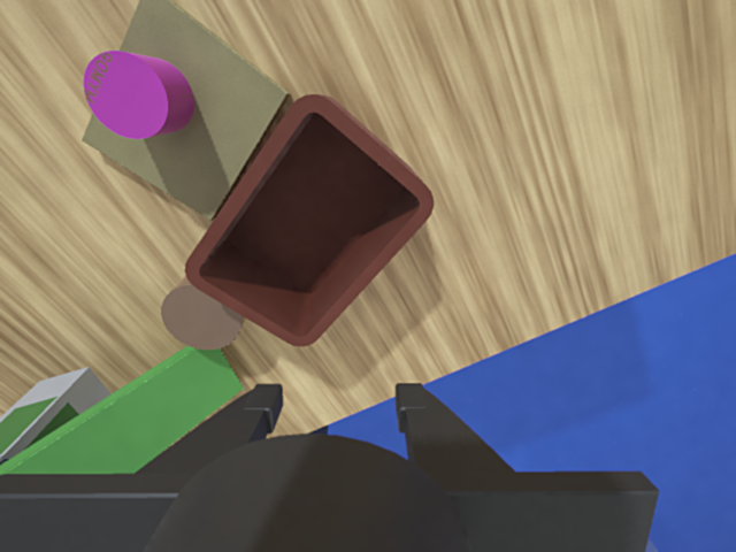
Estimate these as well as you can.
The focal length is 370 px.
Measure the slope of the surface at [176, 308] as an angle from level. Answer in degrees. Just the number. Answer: 0
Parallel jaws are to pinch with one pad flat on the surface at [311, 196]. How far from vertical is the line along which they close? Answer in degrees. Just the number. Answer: 0
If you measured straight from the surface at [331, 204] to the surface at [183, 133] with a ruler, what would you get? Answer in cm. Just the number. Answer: 8
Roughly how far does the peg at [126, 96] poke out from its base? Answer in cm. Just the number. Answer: 3
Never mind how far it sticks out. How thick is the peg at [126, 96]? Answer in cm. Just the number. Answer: 3
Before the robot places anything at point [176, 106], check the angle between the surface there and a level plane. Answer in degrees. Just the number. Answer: 90
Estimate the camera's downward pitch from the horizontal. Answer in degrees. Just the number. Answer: 64
